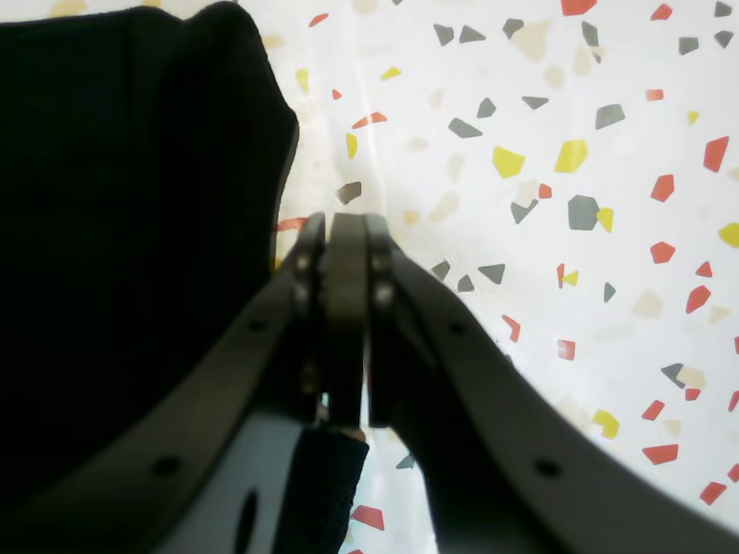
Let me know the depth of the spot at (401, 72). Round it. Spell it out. nineteen centimetres
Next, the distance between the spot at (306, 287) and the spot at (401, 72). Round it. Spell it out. thirteen centimetres
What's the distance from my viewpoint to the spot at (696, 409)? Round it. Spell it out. twenty centimetres
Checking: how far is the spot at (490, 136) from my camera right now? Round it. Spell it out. nineteen centimetres
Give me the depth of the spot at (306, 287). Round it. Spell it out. ten centimetres
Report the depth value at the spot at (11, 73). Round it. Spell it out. eighteen centimetres
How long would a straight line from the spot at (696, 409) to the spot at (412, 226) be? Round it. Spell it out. fourteen centimetres
